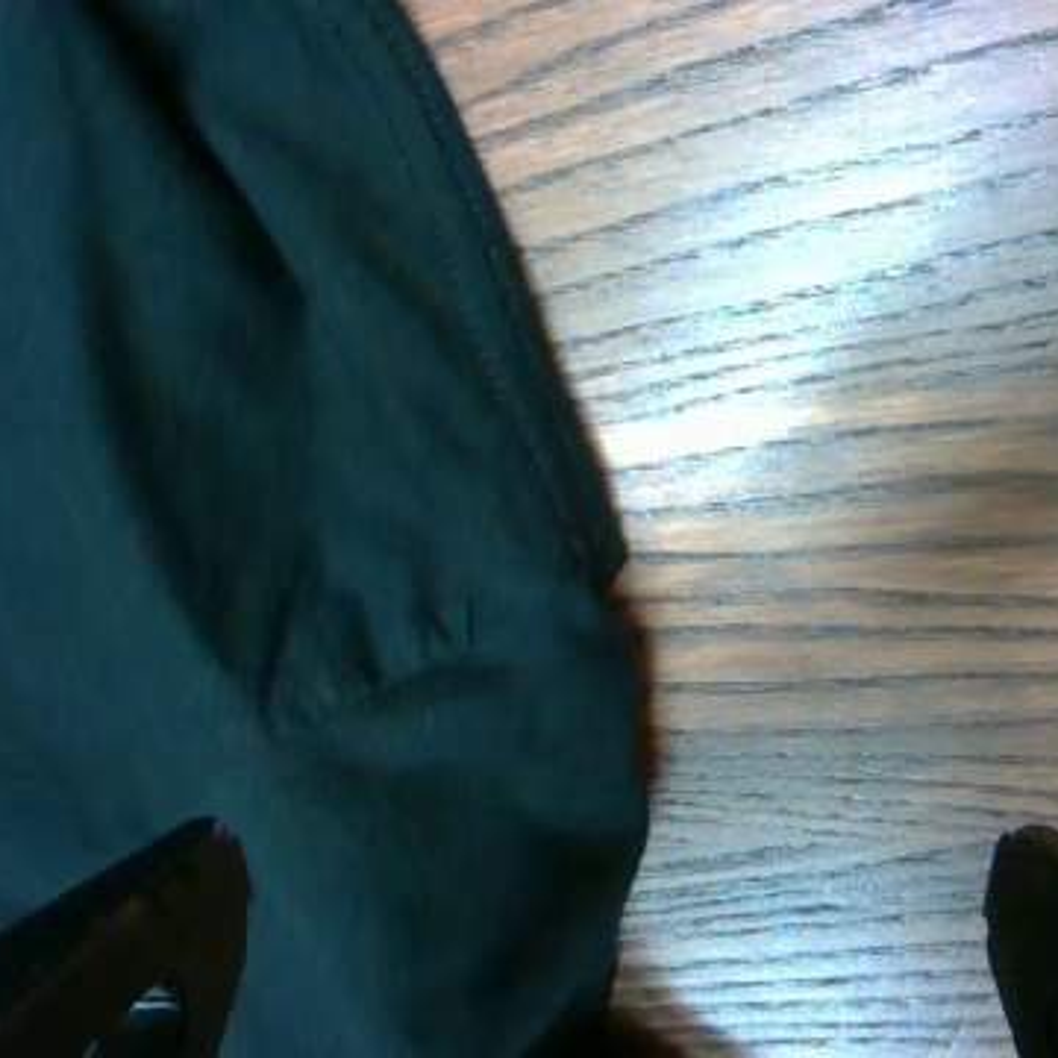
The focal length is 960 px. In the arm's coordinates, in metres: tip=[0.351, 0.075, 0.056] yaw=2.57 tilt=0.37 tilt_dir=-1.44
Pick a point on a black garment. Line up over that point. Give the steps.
Black garment: pixel (157, 548)
Going straight down, the gripper lands at: (712, 679)
Gap right in the picture ~ -0.103 m
Gap up in the picture ~ 0.017 m
Picture right, in the arm's axes = (cos(yaw), sin(yaw)) = (cos(2.57), sin(2.57)) = (-0.841, 0.541)
Picture up, in the arm's axes = (-sin(yaw), cos(yaw)) = (-0.541, -0.841)
Move = gap right * picture right + gap up * picture up = -0.103 * (-0.841, 0.541) + 0.017 * (-0.541, -0.841) = (0.077, -0.070) m
Target = tip + move = (0.351, 0.075) + (0.077, -0.070) = (0.428, 0.005) m
Distance to move = sqrt(0.077**2 + (-0.070)**2) = 0.104 m
Lined up before the move (within 0.02 m)? 0.104 >= 0.02, so no
